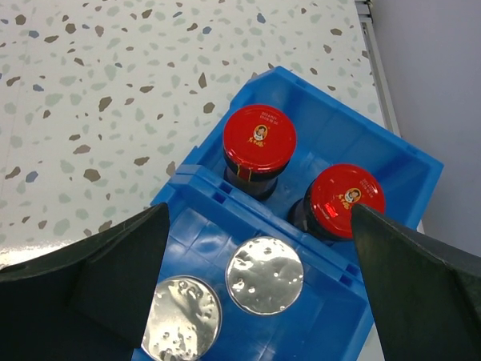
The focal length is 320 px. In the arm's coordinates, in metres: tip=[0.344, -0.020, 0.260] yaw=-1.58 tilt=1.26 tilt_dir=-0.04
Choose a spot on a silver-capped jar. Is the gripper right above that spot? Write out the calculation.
Silver-capped jar: pixel (264, 270)
Going straight down, the gripper lands at: (249, 243)
Error right in the picture ≈ 0.012 m
Error up in the picture ≈ -0.019 m
Picture right, in the arm's axes = (cos(yaw), sin(yaw)) = (cos(-1.58), sin(-1.58)) = (-0.009, -1.000)
Picture up, in the arm's axes = (-sin(yaw), cos(yaw)) = (1.000, -0.009)
Move = error right · picture right + error up · picture up = 0.012 · (-0.009, -1.000) + (-0.019) · (1.000, -0.009) = (-0.019, -0.012) m
Goal = tip + move = (0.344, -0.020) + (-0.019, -0.012) = (0.325, -0.032) m
Length of the move = √((-0.019)² + (-0.012)²) = 0.022 m
Lined up (within 0.02 m)? 0.022 ≥ 0.02, so no
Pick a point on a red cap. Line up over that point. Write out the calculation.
Red cap: pixel (344, 185)
Going straight down, the gripper lands at: (249, 243)
Error right in the picture ≈ 0.083 m
Error up in the picture ≈ 0.054 m
Picture right, in the arm's axes = (cos(yaw), sin(yaw)) = (cos(-1.58), sin(-1.58)) = (-0.009, -1.000)
Picture up, in the arm's axes = (-sin(yaw), cos(yaw)) = (1.000, -0.009)
Move = error right · picture right + error up · picture up = 0.083 · (-0.009, -1.000) + 0.054 · (1.000, -0.009) = (0.053, -0.083) m
Goal = tip + move = (0.344, -0.020) + (0.053, -0.083) = (0.397, -0.103) m
Length of the move = √(0.053² + (-0.083)²) = 0.098 m
Lined up already (within 0.02 m)? 0.098 ≥ 0.02, so no
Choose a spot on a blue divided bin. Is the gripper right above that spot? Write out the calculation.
Blue divided bin: pixel (326, 325)
Going straight down, the gripper lands at: (249, 243)
Error right in the picture ≈ 0.089 m
Error up in the picture ≈ -0.064 m
Picture right, in the arm's axes = (cos(yaw), sin(yaw)) = (cos(-1.58), sin(-1.58)) = (-0.009, -1.000)
Picture up, in the arm's axes = (-sin(yaw), cos(yaw)) = (1.000, -0.009)
Move = error right · picture right + error up · picture up = 0.089 · (-0.009, -1.000) + (-0.064) · (1.000, -0.009) = (-0.065, -0.088) m
Goal = tip + move = (0.344, -0.020) + (-0.065, -0.088) = (0.279, -0.108) m
Length of the move = √((-0.065)² + (-0.088)²) = 0.109 m
Lined up (within 0.02 m)? 0.109 ≥ 0.02, so no
